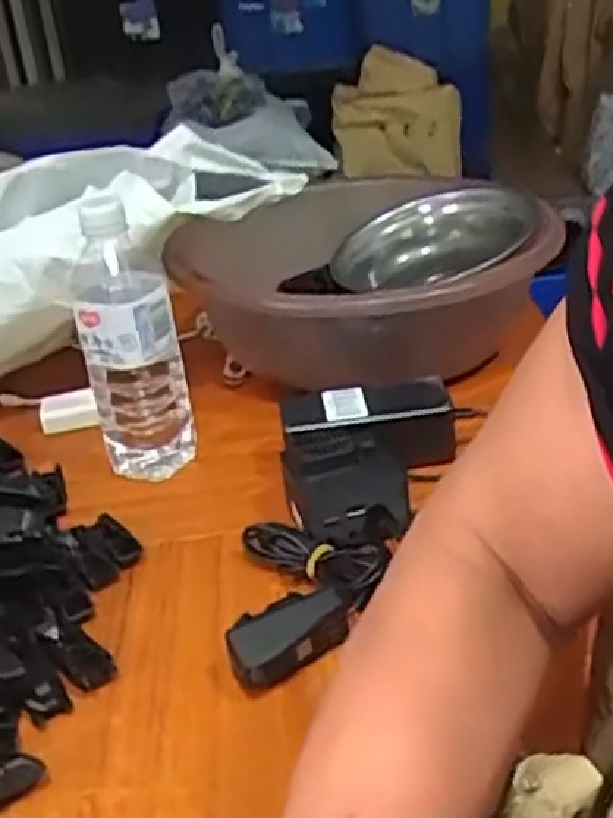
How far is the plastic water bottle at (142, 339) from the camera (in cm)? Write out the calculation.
Edge pixels: (101, 199), (157, 481)
Physical size: about 21.4 cm
Apparent size = sqrt((157 - 101)^2 + (481 - 199)^2) = 288 px
Focal length: about 910 px
Depth = focal length * physical size / apparent size = 910 * 21.4 / 288 = 67.6 cm
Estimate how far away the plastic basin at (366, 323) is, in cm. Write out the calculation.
Edge pixels: (163, 263), (564, 236)
Physical size: about 39.6 cm
Apparent size = sqrt((564 - 163)^2 + (263 - 236)^2) = 402 px
Depth = focal length * physical size / apparent size = 910 * 39.6 / 402 = 89.6 cm
